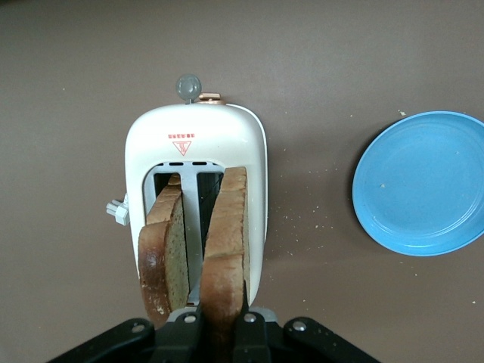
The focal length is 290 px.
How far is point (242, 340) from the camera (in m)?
0.098
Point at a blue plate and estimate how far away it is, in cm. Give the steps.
Pixel: (419, 181)
Opposite edges: (418, 114), (418, 255)
Span in the image = 255 - 114 = 141 px
Physical span ≈ 19.4 cm
Distance from the camera = focal length × physical span / span in the image = 290 × 19.4 / 141 = 39.9 cm
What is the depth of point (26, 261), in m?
0.492
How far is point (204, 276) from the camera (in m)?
0.123
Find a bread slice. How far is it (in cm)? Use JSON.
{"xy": [162, 249], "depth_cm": 21.4}
